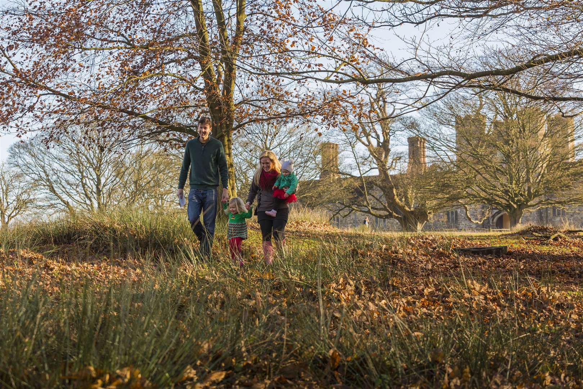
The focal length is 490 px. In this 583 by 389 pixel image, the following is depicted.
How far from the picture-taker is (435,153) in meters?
22.5

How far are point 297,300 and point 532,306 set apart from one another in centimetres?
238

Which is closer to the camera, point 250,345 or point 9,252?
point 250,345

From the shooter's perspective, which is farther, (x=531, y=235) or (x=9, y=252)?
(x=531, y=235)

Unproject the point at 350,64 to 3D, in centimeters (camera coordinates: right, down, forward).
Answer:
(88, -195, 733)

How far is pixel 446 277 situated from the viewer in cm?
598

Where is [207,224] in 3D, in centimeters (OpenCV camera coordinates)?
(-128, 46, 740)

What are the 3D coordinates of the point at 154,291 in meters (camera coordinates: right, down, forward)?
(-1.15, 0.82, 4.11)

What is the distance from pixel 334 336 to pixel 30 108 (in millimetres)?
9591

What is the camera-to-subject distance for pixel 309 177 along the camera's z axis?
26609 mm

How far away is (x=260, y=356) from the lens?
3.04 metres

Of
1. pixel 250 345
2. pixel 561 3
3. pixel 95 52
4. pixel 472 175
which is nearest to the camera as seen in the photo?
pixel 250 345

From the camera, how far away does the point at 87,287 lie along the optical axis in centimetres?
388

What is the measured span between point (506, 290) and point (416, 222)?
60.4 feet

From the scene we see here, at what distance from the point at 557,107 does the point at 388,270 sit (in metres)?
5.24

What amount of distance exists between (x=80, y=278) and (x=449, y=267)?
4.77 metres

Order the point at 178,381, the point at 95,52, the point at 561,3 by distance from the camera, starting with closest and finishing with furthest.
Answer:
the point at 178,381 → the point at 561,3 → the point at 95,52

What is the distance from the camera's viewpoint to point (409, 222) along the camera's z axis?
2566 centimetres

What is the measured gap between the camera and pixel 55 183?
2372cm

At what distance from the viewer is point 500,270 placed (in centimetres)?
683

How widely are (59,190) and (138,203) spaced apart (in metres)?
15.2

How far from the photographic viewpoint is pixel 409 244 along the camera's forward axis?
8.64 m

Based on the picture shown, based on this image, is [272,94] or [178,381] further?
[272,94]
